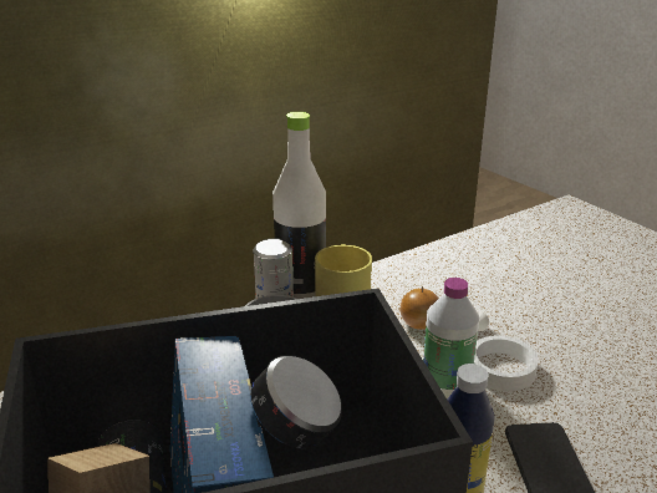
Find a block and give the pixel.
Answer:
(97, 482)

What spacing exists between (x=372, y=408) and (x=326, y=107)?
69.4 centimetres

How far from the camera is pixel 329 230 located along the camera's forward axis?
150.3cm

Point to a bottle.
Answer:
(300,206)

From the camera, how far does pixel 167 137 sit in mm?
1212

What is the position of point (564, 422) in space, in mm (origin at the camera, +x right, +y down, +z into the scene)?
(294, 220, 849)

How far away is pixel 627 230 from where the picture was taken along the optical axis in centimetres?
132.3

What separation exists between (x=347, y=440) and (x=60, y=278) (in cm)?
62.6

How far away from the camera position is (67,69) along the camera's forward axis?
108.1 centimetres

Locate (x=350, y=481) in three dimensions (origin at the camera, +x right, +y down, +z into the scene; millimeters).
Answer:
(18, 191, 570)

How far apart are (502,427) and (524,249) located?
1.594ft

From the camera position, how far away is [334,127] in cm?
140.2

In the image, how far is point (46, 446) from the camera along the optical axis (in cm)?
77.2

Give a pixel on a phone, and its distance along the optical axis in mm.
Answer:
(554, 476), 762 mm

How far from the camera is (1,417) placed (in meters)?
0.624

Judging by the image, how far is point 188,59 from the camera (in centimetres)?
117.8
